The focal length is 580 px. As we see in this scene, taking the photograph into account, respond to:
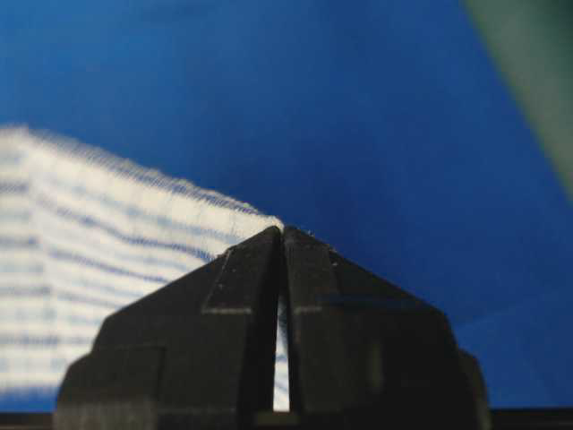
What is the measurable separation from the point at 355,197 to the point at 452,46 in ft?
0.465

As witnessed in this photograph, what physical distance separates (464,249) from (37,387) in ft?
0.805

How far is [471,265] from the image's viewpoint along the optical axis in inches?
13.27

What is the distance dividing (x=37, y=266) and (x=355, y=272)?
0.264 meters

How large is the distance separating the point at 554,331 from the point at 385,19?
0.790 ft

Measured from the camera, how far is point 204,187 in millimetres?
356

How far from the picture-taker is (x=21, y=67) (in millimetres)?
397

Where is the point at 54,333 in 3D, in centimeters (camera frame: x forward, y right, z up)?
(30.8, -12.1, -5.8)

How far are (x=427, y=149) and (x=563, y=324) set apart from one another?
13.1 centimetres

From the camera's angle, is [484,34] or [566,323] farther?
[484,34]

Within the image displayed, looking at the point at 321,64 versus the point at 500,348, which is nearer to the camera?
the point at 500,348

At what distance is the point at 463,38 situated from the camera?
1.343 feet

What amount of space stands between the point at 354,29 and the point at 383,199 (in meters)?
0.137

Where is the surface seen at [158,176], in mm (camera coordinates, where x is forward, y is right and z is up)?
(359, -76, 29)

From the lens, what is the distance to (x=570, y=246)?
1.128 ft

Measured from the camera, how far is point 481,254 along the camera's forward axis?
0.340 m

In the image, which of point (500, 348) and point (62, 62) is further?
point (62, 62)

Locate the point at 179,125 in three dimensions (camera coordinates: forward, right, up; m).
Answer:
(0.375, -0.067, 0.063)

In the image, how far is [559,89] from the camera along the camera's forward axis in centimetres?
38.4

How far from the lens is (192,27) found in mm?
415

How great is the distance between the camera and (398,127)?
1.237 feet
